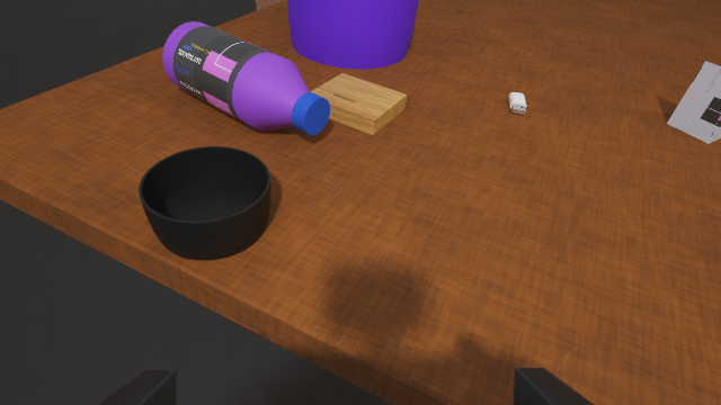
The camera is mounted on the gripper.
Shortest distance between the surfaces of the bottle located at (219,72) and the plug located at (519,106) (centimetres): 19.3 cm
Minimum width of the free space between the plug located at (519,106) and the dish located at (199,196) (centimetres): 26.5 cm
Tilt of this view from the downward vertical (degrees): 50°
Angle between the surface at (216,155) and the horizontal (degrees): 89°
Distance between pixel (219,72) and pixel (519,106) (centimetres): 28.3 cm
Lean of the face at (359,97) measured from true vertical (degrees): 89°
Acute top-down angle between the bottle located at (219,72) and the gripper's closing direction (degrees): 39°
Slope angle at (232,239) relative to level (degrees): 85°
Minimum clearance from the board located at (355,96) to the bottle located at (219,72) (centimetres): 1.6 cm
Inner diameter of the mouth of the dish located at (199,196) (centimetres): 7.1 cm
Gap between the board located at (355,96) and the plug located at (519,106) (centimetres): 10.7 cm
